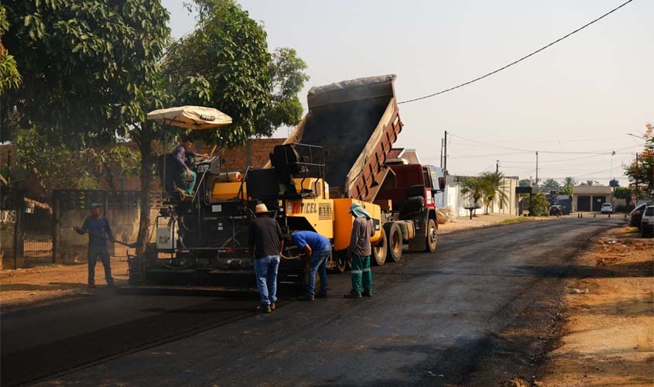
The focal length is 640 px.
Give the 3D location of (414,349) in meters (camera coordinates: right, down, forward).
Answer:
(1.04, 1.86, 7.59)

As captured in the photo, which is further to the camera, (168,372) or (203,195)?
(203,195)

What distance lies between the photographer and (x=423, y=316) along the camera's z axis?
9.57m

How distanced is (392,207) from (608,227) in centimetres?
2711

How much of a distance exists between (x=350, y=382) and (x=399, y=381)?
1.62 feet

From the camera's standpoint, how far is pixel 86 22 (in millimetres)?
12977

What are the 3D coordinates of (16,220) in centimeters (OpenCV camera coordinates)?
(-763, 66, 1568)

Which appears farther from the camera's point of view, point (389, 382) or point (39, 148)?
point (39, 148)

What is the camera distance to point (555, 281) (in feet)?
45.0

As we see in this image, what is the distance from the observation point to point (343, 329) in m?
8.71

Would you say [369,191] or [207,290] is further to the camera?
[369,191]

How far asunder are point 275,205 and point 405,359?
216 inches

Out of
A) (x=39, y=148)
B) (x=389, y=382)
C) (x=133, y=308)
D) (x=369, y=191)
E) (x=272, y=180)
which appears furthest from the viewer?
(x=39, y=148)

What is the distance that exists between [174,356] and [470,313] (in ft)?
15.5

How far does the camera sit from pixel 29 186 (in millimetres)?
26109

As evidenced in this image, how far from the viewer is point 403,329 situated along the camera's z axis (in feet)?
28.6

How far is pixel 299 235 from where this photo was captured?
1090 cm

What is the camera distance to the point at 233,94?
16859 mm

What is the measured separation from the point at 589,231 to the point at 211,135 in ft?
78.4

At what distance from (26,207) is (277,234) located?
11084 millimetres

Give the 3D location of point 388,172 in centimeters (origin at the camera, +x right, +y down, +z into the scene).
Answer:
(179, -59, 1842)

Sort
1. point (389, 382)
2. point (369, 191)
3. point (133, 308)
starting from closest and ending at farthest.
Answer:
point (389, 382) < point (133, 308) < point (369, 191)

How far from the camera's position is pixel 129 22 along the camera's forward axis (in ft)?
45.7
